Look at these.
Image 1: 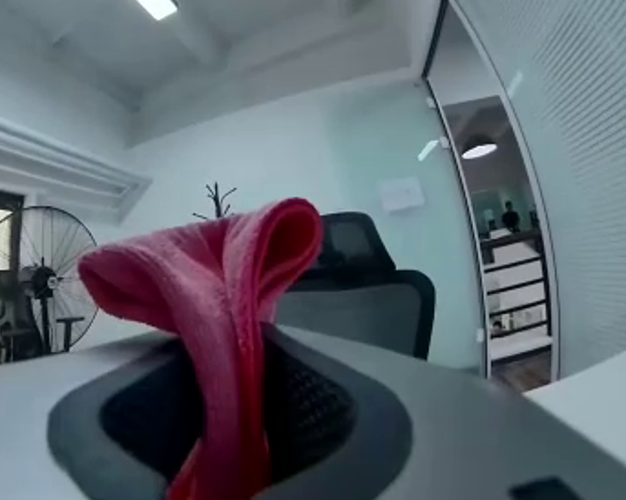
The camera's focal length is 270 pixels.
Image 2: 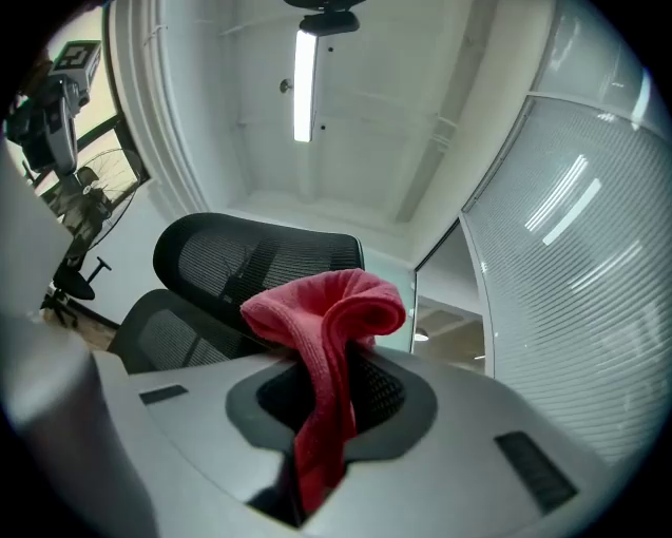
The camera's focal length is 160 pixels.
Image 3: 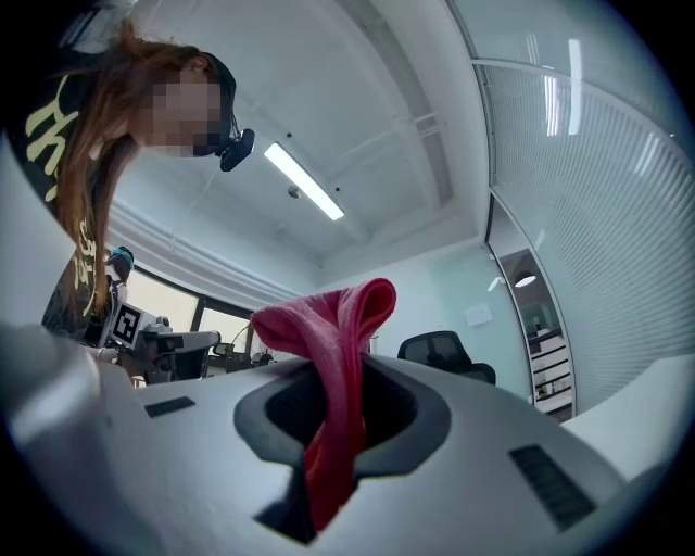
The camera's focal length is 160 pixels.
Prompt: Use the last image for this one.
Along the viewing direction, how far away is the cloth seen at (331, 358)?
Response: 0.08 m

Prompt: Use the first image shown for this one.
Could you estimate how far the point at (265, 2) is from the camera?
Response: 1.91 m

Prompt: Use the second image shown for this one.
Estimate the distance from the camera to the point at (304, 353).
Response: 0.08 m

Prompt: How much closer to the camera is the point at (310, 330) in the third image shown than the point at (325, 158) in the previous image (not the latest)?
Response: 2.01 m

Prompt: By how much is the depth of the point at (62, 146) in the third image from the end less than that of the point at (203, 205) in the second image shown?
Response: 0.23 m

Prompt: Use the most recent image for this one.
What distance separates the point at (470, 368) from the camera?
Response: 0.58 m

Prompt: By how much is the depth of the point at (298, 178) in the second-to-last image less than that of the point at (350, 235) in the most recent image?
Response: 0.75 m

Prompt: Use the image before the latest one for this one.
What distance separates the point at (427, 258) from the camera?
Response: 1.60 m

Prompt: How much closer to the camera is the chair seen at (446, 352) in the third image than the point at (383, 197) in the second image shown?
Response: 1.74 m

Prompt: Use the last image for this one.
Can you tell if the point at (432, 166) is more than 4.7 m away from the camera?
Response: no

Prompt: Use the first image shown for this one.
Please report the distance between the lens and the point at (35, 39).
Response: 1.15 m

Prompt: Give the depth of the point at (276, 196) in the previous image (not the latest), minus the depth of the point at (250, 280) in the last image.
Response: 0.63 m

